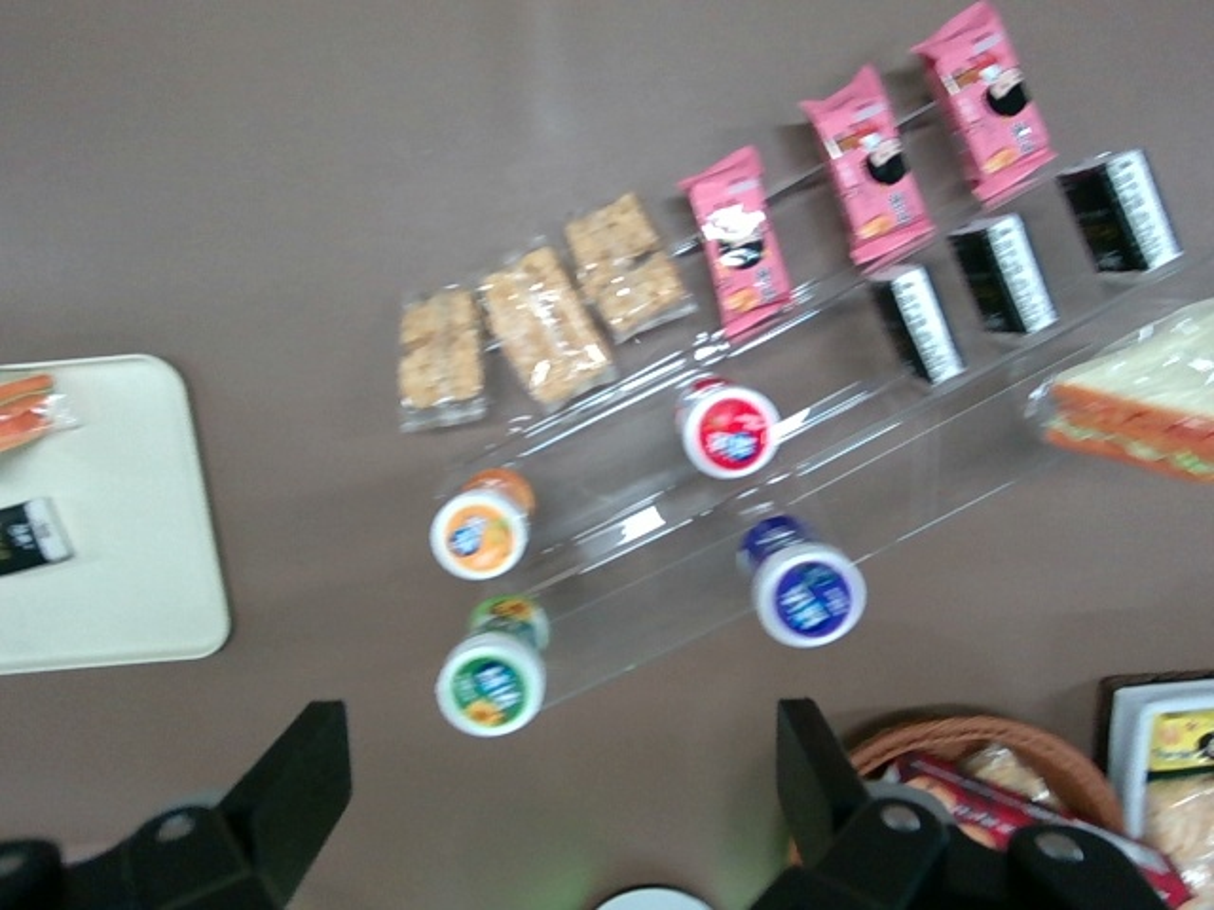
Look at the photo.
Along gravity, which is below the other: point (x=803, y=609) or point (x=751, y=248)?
Point (x=751, y=248) is lower.

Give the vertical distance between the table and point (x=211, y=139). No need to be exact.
Its height is 0 centimeters.

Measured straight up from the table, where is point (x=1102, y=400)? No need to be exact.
Its height is 19 centimeters.

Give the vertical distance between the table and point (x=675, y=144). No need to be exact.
It's 0 centimeters up.

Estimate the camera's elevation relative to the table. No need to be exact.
It's 60 centimeters up.

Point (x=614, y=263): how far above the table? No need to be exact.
It's 4 centimeters up.

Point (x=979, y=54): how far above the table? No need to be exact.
It's 6 centimeters up.

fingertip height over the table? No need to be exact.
I'd estimate 46 centimeters.

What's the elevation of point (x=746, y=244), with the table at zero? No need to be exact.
It's 7 centimeters up.

